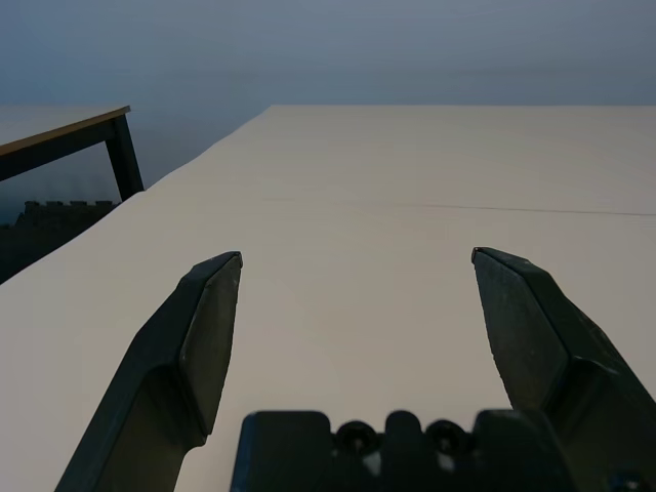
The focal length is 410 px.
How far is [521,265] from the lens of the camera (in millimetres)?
102

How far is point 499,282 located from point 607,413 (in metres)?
0.040

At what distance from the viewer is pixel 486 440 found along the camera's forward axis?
6.1 centimetres

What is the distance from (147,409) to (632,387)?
8.6 cm

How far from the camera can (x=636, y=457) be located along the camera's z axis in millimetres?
66

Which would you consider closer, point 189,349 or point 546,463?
point 546,463

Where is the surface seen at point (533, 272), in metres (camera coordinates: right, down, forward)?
(0.050, 0.006, 0.098)

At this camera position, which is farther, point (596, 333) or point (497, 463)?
point (596, 333)

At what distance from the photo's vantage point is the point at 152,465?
0.073 m

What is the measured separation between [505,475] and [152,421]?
6.0 cm

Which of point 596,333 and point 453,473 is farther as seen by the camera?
point 596,333

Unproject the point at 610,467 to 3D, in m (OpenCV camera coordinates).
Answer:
(0.049, 0.038, 0.070)

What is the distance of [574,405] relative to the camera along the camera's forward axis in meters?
0.080

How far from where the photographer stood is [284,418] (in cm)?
6.5

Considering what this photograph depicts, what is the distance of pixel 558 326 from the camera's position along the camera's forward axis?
0.083 m

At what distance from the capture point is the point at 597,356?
7.6cm

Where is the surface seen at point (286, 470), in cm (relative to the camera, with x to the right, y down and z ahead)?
(-0.6, 3.3, 5.9)

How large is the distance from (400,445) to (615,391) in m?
0.041

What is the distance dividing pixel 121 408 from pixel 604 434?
0.085 meters

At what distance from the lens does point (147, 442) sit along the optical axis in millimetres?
71
